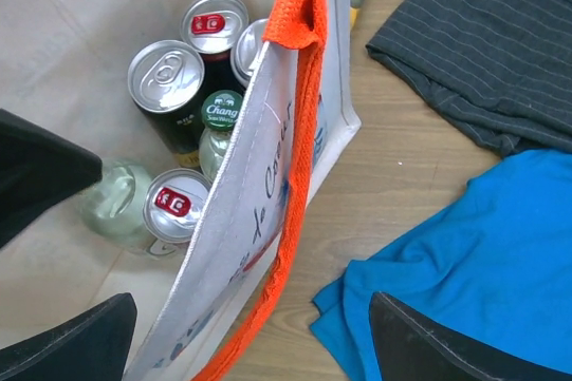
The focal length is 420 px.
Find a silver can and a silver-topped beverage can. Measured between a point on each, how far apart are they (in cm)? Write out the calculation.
Silver can: at (177, 196), depth: about 27.7 cm
Silver-topped beverage can: at (165, 77), depth: about 27.9 cm
Gap across the image: about 8.2 cm
Depth gap = 27.9 - 27.7 = 0.2 cm
Total distance = sqrt(gap across the image^2 + depth gap^2) = sqrt(8.2^2 + 0.2^2) = 8.2 cm
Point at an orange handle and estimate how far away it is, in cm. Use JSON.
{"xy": [297, 22], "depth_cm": 15.4}
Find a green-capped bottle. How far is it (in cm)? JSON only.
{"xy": [222, 107], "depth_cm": 24.6}
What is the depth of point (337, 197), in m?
0.402
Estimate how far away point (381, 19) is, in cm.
43.4
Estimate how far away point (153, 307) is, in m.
0.398
